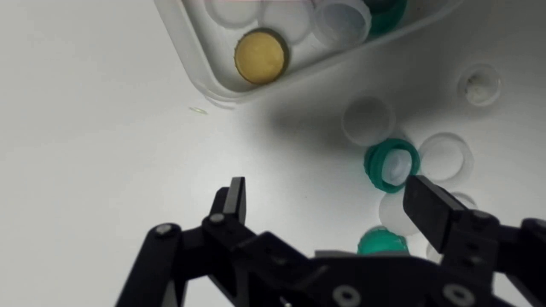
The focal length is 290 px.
1. Give me the range from the camera to the green cap near <377, 166>. In centimetres, please. Tell me briefly.
Seen from the camera, the green cap near <377, 166> lies at a depth of 21.3 centimetres.
2. Give me the range from the camera to the container. In centimetres, please. Tell me briefly.
Seen from the camera, the container lies at a depth of 20.7 centimetres.
3. Give me the range from the camera to the gold cap near <259, 57>. In centimetres, please. Tell me briefly.
Seen from the camera, the gold cap near <259, 57> lies at a depth of 20.5 centimetres.
4. Does the gold cap near <259, 57> measure less than 2 centimetres from side to side? True or false?
false
